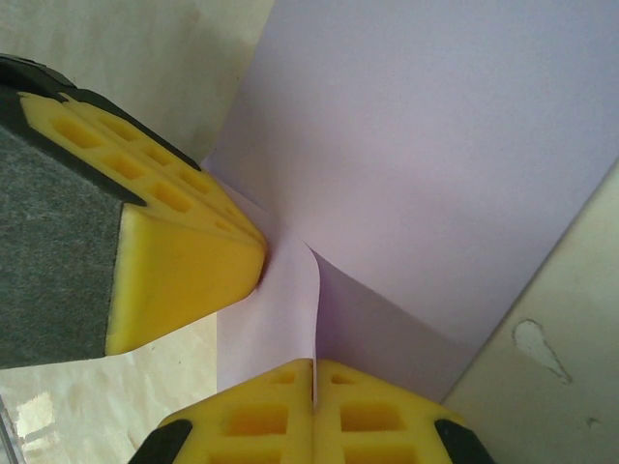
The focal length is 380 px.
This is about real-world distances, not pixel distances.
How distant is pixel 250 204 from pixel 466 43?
0.07 metres

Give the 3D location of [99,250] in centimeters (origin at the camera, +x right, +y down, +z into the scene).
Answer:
(-4.1, 0.3, 7.4)

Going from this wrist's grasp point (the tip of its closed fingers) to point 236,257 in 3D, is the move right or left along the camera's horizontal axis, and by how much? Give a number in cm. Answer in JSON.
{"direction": "left", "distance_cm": 1.8}

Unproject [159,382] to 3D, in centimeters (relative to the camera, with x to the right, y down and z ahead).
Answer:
(-5.5, 5.3, 13.7)

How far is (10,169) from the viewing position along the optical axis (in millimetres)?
66

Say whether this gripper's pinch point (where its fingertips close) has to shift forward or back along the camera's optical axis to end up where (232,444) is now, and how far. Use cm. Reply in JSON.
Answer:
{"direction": "back", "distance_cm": 3.5}

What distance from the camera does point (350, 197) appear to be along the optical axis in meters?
0.09

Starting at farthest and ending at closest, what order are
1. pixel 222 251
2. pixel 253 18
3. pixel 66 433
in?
pixel 66 433 → pixel 253 18 → pixel 222 251

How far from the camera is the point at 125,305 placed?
0.256ft

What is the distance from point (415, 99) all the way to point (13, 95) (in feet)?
0.28

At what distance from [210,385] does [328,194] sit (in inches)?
2.85

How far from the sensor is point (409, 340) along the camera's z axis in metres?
0.08

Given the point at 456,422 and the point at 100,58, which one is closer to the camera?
the point at 456,422

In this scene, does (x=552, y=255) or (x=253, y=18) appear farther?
(x=253, y=18)

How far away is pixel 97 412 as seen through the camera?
6.42 inches

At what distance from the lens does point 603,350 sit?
6.3 centimetres

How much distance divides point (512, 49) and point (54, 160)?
3.49 inches

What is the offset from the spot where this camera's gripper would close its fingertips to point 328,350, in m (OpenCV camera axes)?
(0.004, -0.007, 0.002)

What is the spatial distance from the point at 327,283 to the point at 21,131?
7.0cm

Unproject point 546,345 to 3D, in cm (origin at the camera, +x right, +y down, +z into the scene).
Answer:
(4.3, 2.0, 6.8)

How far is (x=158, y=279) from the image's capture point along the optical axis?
0.261 ft

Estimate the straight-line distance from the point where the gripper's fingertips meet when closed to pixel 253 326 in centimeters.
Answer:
2.6

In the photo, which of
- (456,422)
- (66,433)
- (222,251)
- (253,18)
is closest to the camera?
(456,422)

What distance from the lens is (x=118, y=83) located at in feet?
0.55

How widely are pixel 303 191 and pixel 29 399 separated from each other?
21.2 cm

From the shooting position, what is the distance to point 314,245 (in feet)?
0.33

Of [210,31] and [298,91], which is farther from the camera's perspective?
[210,31]
